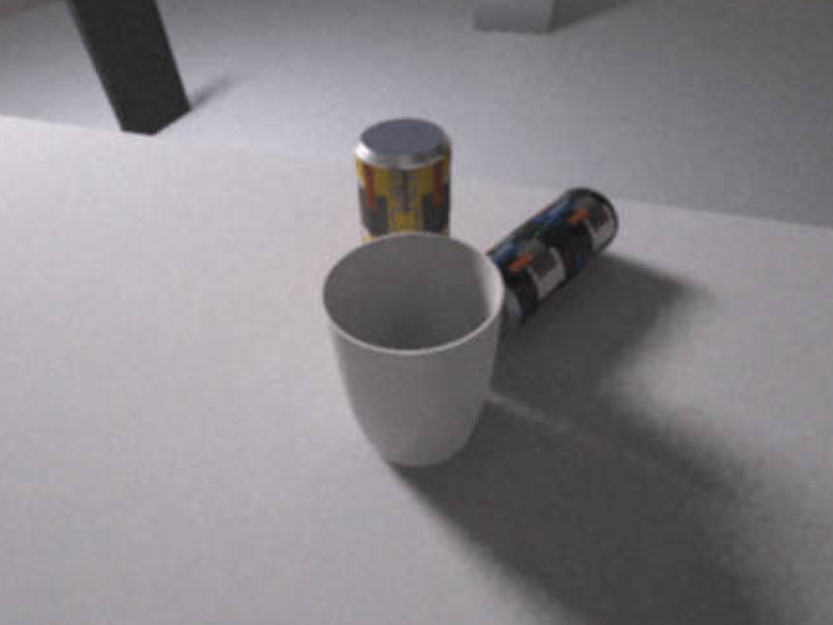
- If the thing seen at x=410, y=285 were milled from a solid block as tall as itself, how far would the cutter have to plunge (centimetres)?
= 9.9
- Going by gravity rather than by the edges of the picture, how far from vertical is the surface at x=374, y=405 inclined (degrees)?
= 3
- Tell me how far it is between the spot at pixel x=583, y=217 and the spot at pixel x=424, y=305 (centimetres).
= 14.4
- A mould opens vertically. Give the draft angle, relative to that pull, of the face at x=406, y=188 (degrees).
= 0
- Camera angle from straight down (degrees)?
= 46
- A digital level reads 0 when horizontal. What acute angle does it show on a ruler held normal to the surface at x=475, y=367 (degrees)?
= 2
